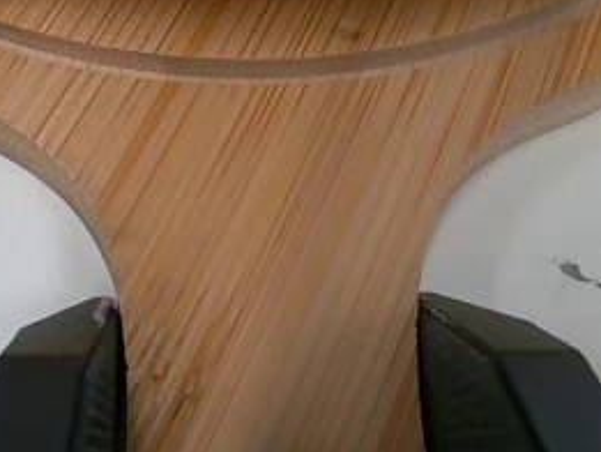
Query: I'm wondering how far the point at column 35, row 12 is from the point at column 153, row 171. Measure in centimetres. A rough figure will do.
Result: 3
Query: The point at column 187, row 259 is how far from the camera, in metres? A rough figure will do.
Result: 0.10
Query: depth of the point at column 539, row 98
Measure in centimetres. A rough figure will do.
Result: 11
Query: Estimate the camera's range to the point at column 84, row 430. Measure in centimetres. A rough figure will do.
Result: 7
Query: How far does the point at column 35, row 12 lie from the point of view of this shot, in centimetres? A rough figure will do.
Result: 11
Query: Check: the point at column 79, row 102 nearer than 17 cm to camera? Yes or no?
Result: Yes
